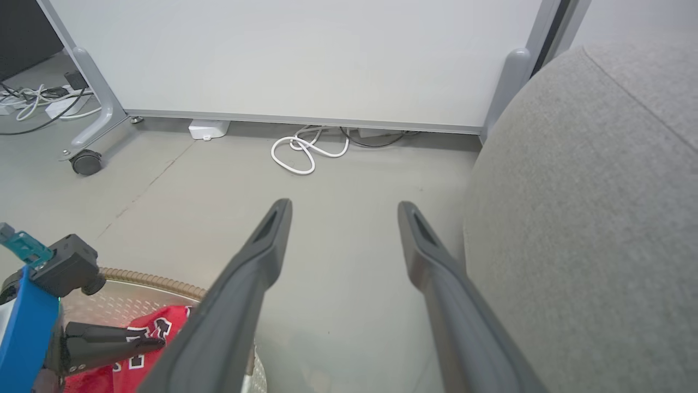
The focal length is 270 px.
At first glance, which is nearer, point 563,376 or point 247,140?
point 563,376

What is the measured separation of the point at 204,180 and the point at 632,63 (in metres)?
0.692

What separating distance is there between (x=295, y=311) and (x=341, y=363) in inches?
3.91

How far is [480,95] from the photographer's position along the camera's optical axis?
538mm

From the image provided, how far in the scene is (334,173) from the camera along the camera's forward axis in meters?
0.615

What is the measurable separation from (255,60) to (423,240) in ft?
1.977

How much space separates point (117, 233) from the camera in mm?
515

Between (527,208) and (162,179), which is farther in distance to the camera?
(162,179)

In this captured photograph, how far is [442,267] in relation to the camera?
7.5 centimetres

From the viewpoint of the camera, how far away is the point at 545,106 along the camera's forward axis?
0.688 ft

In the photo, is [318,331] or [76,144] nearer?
[318,331]

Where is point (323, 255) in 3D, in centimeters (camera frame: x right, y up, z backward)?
(-4.3, -10.6, -46.8)

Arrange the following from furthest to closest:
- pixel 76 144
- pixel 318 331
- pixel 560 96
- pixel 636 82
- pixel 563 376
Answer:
pixel 76 144 > pixel 318 331 > pixel 560 96 > pixel 636 82 > pixel 563 376

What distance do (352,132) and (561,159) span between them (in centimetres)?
58.1

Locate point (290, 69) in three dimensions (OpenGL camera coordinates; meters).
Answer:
(-0.121, 0.268, -0.562)

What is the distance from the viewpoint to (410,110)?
23.10 inches

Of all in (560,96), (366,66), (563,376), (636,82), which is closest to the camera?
(563,376)

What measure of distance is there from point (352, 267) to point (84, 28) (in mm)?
790

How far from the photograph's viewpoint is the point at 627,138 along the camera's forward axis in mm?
138

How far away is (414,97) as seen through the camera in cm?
56.3

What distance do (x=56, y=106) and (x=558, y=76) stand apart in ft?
4.630

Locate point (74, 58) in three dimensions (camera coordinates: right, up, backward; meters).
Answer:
(-0.671, 0.337, -0.616)

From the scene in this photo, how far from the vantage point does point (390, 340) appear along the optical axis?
371 mm
